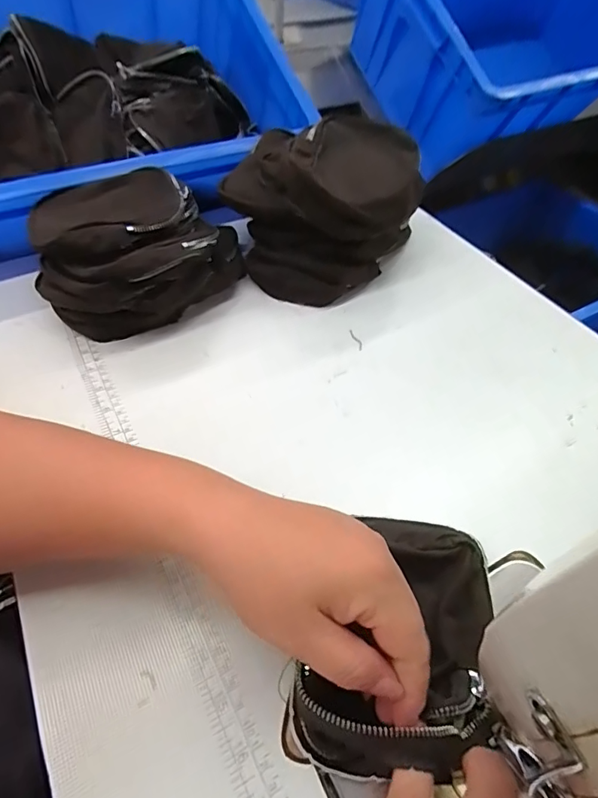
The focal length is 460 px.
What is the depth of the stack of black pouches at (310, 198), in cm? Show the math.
Edge pixels: (220, 193), (422, 193)
True span ≈ 22.0 cm
Span in pixels = 422 - 220 = 202 px
Distance from the camera = focal length * true span / span in pixels = 460 * 22.0 / 202 = 50.1 cm
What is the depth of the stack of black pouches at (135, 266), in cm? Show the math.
Edge pixels: (35, 286), (237, 234)
True span ≈ 20.4 cm
Span in pixels = sqrt((237 - 35)^2 + (286 - 234)^2) = 209 px
Distance from the camera = focal length * true span / span in pixels = 460 * 20.4 / 209 = 44.9 cm
